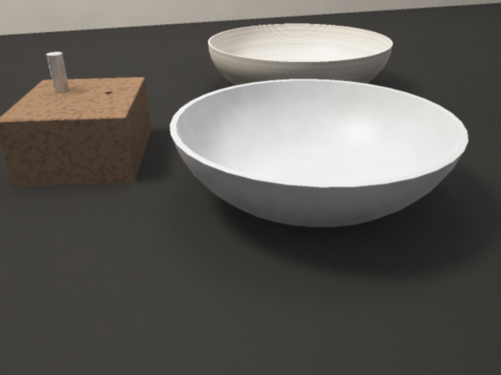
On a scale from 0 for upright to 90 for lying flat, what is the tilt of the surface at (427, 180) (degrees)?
17

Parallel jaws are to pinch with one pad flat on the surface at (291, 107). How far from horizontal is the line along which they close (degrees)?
29

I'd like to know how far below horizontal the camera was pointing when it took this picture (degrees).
29

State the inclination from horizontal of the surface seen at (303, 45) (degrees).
57

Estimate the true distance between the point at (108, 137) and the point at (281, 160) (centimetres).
10

